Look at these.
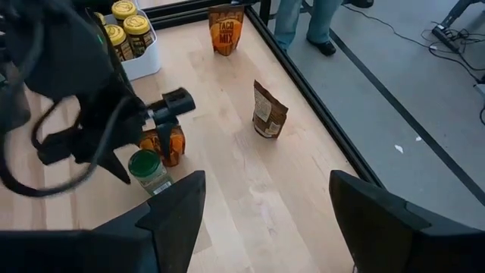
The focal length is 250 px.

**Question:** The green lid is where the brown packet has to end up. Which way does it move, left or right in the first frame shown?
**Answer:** Left.

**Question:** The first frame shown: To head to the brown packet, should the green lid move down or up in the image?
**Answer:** Up.

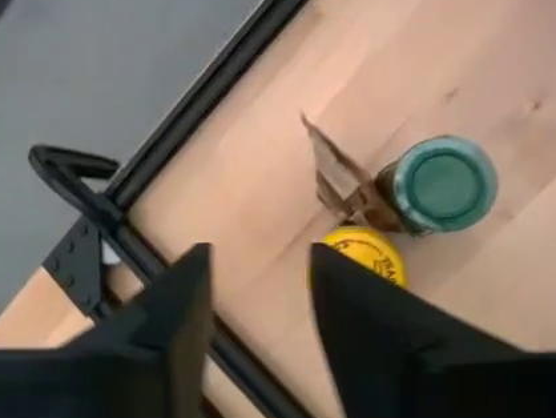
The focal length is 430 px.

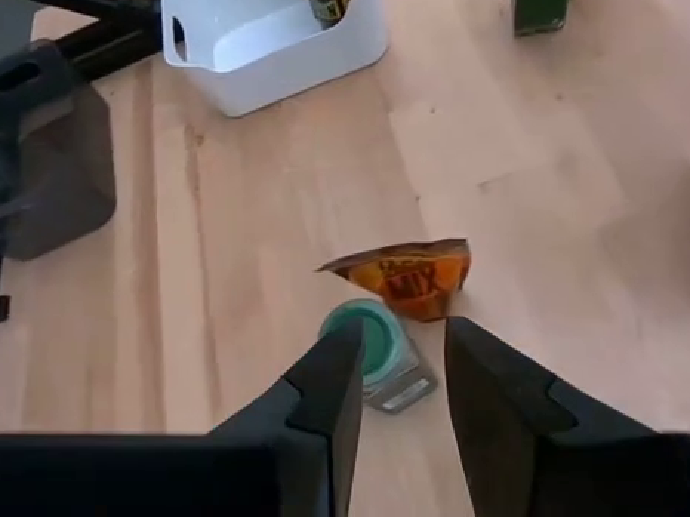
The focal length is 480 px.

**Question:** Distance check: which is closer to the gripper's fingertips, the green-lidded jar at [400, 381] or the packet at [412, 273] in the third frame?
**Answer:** The green-lidded jar.

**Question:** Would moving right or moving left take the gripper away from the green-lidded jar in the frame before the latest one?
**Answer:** Left.

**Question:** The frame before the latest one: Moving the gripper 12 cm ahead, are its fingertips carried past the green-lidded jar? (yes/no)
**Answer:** Yes.

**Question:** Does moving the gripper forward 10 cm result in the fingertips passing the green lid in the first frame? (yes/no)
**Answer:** No.

